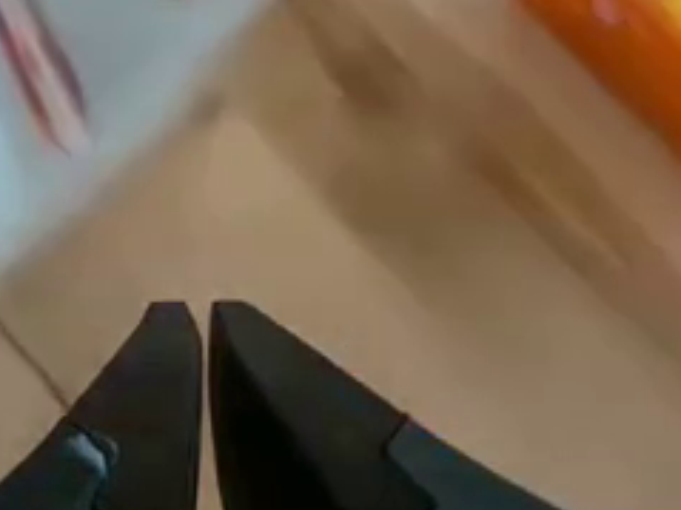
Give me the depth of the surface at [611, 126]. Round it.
It's 10 in away.
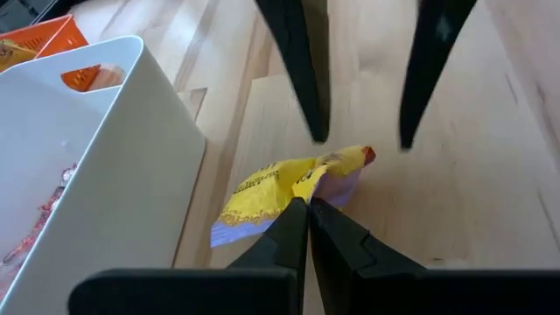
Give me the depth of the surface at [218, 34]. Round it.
It's 12 in away.
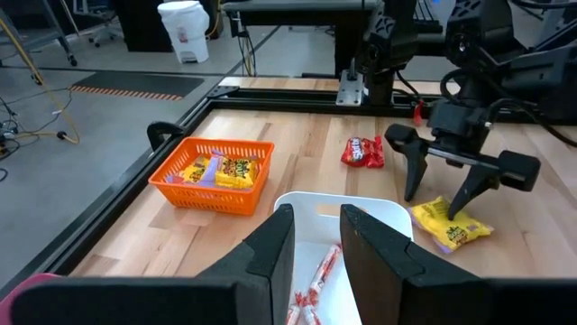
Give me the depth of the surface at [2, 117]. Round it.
It's 99 in away.
